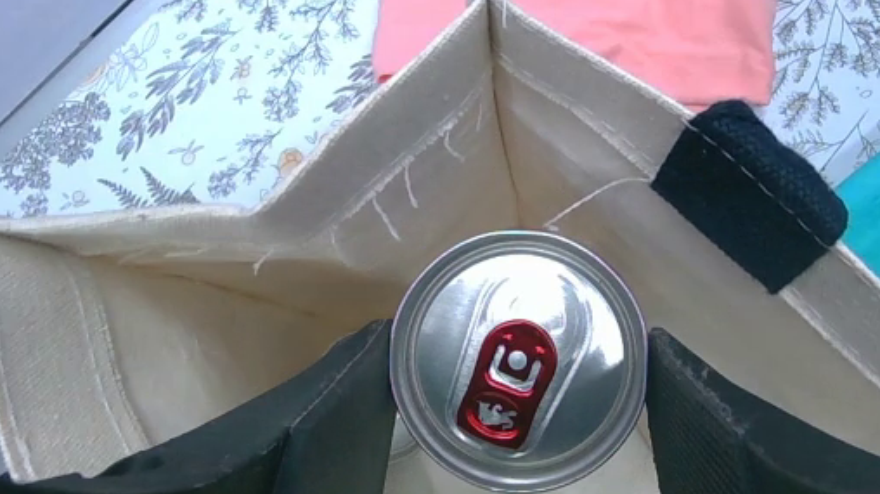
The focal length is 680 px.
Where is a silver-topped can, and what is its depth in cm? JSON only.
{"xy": [520, 335], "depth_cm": 13.3}
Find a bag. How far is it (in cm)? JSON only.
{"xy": [139, 323], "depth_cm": 17.5}
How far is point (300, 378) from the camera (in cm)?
10.9
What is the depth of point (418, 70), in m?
0.14
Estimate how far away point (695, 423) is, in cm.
9.9
